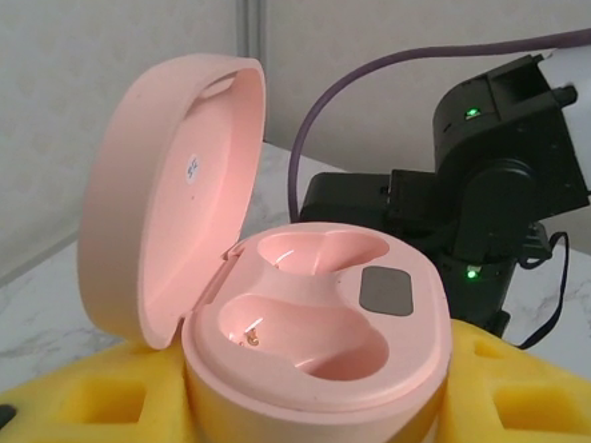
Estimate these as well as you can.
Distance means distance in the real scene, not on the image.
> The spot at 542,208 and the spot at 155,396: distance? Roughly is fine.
They're about 0.23 m apart.
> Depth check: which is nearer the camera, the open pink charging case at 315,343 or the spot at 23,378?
That would be the open pink charging case at 315,343.
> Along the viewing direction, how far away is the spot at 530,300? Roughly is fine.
The depth is 0.59 m.
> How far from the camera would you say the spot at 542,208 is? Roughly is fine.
Looks like 0.25 m.
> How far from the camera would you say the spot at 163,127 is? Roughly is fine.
Estimated at 0.07 m.
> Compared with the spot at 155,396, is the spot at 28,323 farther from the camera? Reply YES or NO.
YES
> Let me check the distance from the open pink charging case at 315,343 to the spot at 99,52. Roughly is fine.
0.62 m
